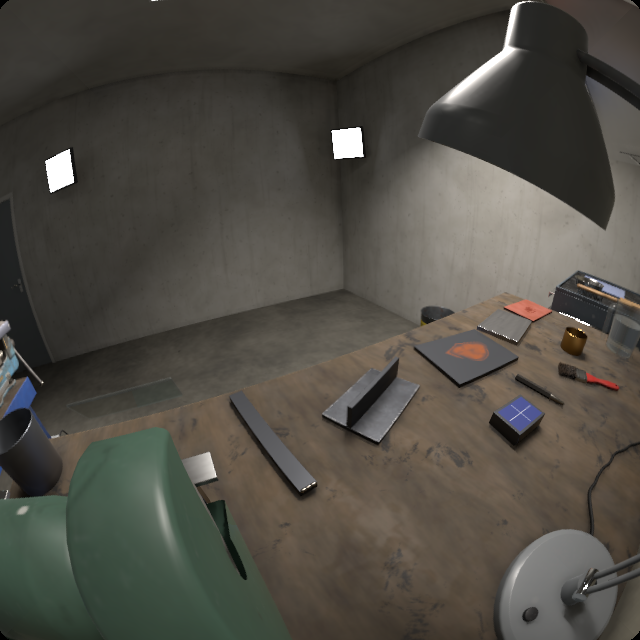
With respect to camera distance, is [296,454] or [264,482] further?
[296,454]

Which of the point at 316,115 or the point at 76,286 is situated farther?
the point at 316,115

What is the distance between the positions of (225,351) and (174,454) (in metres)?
2.366

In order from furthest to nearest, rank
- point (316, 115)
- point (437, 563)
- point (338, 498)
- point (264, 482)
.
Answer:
point (316, 115) > point (264, 482) > point (338, 498) > point (437, 563)

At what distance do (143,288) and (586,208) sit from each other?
3.158 m

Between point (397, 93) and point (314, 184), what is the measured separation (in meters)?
1.489

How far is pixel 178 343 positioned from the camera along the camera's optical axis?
2479 millimetres

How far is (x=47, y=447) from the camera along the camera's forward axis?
0.223m

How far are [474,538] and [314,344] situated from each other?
7.257 feet

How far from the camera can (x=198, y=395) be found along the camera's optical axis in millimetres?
1763

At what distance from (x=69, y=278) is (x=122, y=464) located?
3.250 meters

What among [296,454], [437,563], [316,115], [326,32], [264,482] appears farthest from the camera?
[316,115]

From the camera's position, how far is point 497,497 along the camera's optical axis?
228 mm

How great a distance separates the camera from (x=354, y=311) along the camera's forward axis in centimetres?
302.4

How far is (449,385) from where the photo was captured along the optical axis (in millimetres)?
439

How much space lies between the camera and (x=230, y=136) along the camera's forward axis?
2.323 meters

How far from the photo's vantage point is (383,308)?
307.2cm

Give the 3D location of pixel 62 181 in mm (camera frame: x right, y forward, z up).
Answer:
(-2476, 1479, 1332)

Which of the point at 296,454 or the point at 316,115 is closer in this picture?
the point at 296,454

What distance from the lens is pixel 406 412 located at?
39.1cm

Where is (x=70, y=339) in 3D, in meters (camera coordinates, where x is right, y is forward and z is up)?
(-2.867, 2.145, -0.224)

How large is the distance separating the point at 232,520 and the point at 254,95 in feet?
11.312

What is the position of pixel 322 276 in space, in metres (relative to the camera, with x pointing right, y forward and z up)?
(0.033, 3.536, 0.577)
